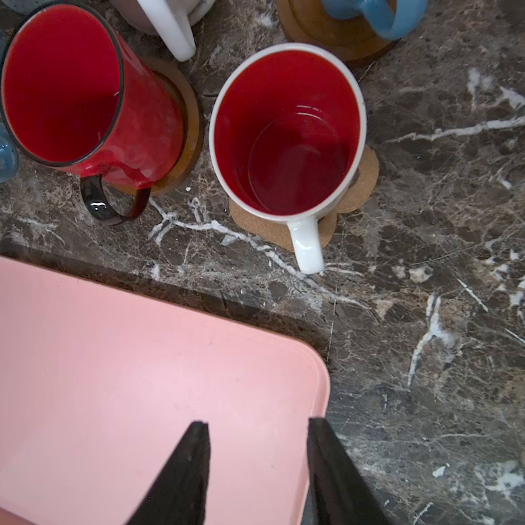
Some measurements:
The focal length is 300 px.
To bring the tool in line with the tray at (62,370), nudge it left.
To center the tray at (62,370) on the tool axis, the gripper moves 194 mm to the left and 135 mm down.
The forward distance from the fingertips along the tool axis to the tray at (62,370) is 163 mm.
